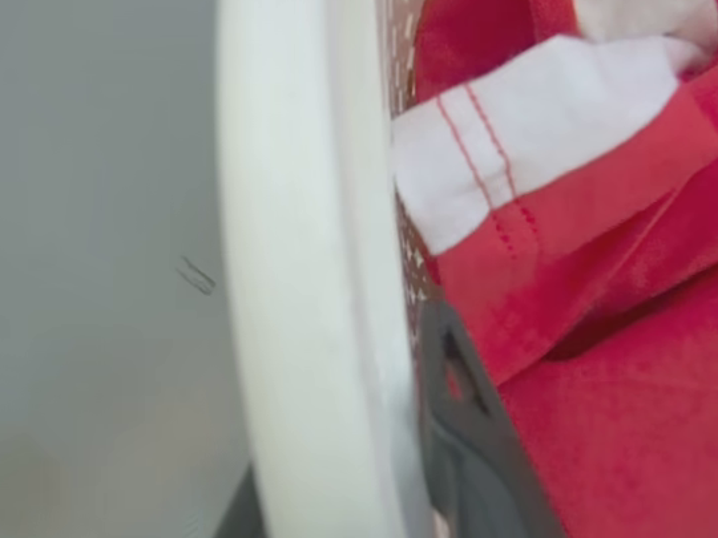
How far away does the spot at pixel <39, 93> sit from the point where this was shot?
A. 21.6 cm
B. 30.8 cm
A
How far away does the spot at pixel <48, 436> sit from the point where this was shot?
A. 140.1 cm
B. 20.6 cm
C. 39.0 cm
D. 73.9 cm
B
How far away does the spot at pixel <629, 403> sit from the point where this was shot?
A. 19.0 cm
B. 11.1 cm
B
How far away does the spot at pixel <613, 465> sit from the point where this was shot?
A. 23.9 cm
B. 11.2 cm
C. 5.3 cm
B
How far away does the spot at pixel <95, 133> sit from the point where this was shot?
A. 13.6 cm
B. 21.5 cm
B
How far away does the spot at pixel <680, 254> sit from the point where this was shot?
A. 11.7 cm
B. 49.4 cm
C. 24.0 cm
A
